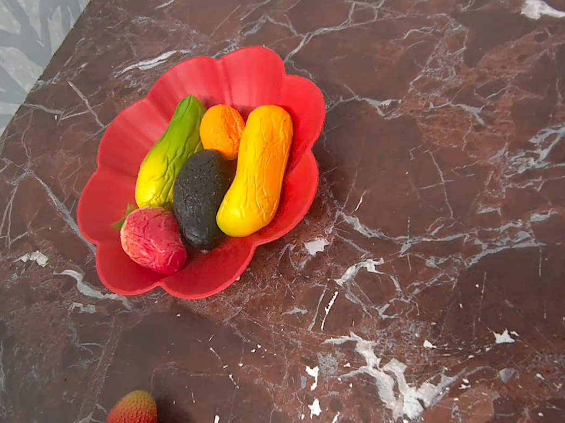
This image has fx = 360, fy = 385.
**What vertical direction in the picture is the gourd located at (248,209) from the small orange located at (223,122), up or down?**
down

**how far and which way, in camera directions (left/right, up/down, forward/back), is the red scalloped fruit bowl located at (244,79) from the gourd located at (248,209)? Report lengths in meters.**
left: 0.013; up: 0.132; forward: 0.065

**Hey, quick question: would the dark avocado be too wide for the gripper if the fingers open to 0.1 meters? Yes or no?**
No.

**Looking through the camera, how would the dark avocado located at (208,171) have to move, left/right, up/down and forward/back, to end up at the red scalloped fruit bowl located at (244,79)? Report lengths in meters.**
right: 0.026; up: 0.098; forward: 0.044

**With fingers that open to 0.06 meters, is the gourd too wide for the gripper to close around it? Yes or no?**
No.

